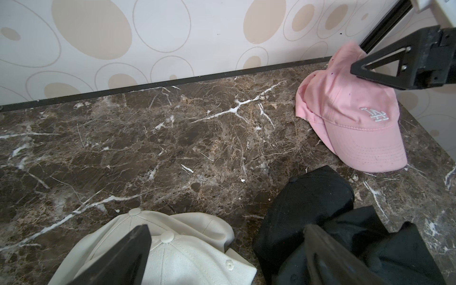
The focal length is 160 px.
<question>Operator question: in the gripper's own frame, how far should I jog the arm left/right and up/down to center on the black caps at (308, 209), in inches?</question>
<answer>right by 4.4 in, down by 3.4 in</answer>
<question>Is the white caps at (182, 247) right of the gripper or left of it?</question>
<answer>left</answer>
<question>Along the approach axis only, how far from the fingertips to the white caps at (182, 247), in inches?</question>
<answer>1.6 in</answer>
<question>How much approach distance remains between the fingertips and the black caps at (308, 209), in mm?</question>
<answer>91 mm</answer>
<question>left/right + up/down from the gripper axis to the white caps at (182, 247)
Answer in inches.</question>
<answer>left by 1.8 in, down by 3.2 in</answer>
